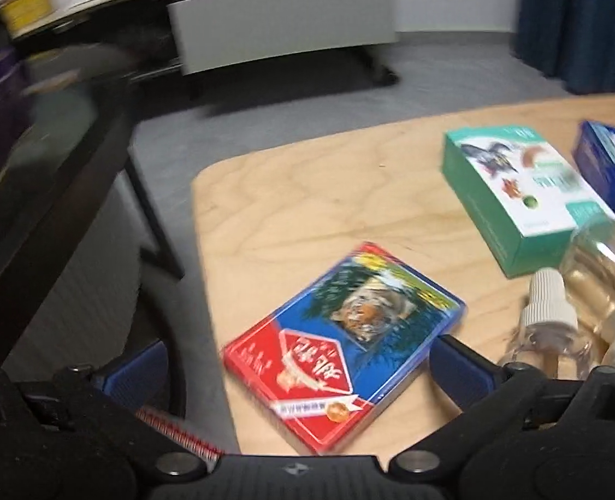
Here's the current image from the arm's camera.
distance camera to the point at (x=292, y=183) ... 268 mm.
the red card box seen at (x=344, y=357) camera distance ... 154 mm.
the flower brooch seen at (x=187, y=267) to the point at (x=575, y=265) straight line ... No flower brooch in this image.
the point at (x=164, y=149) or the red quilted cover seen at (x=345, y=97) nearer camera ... No red quilted cover in view.
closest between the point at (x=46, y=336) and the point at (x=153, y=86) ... The point at (x=46, y=336).
